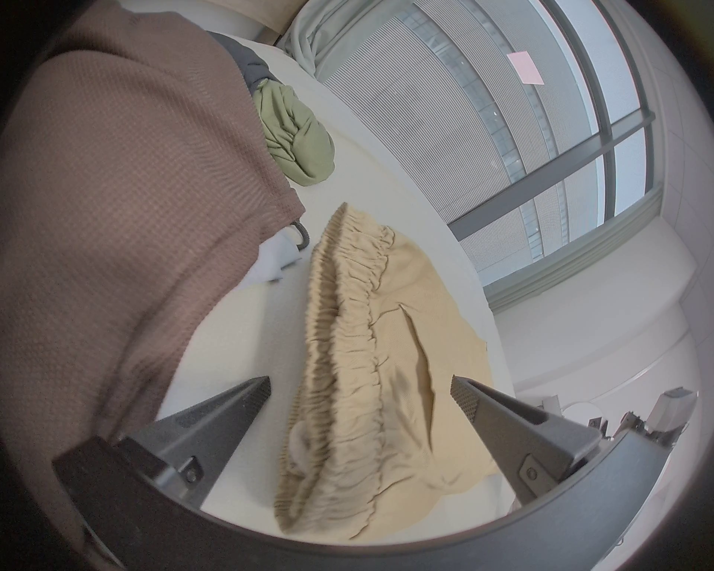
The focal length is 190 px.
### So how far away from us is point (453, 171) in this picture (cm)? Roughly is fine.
The depth is 107 centimetres.

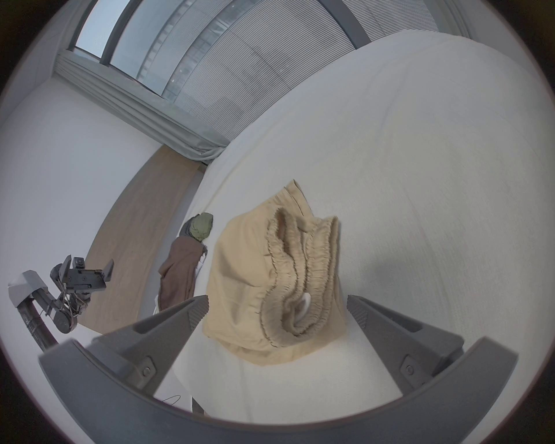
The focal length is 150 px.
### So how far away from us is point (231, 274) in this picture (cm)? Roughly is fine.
The depth is 22 centimetres.

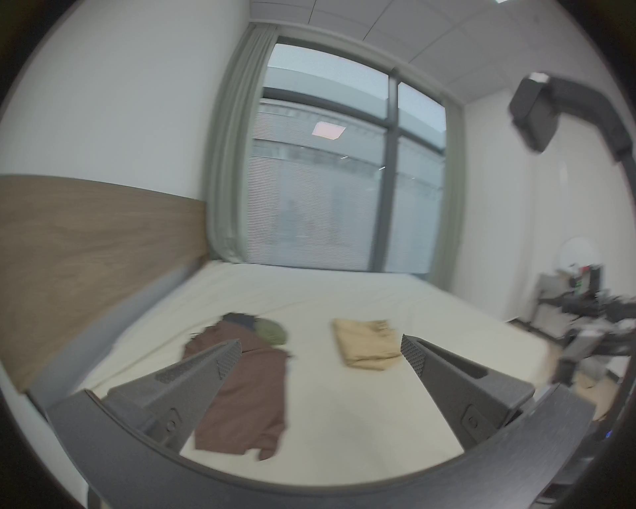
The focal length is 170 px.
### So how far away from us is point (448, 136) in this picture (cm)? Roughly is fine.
The depth is 155 centimetres.

